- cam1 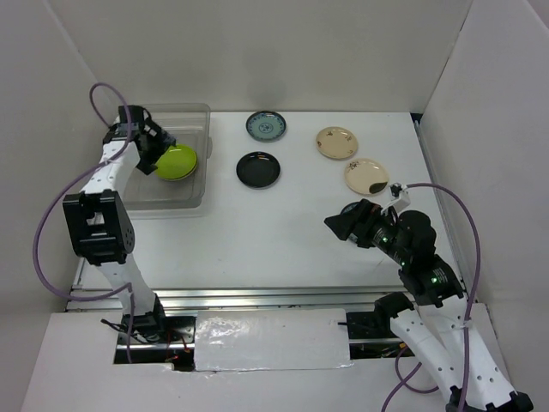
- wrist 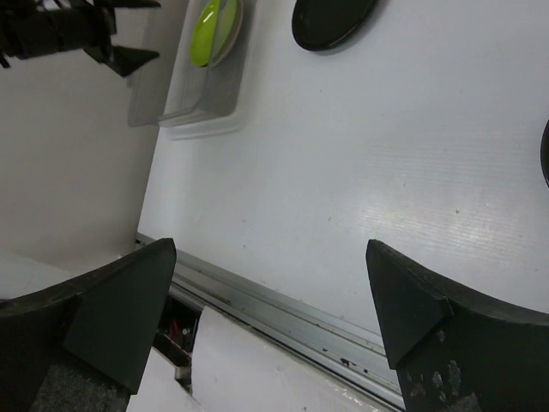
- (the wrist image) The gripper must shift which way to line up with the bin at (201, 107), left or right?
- The answer is left.
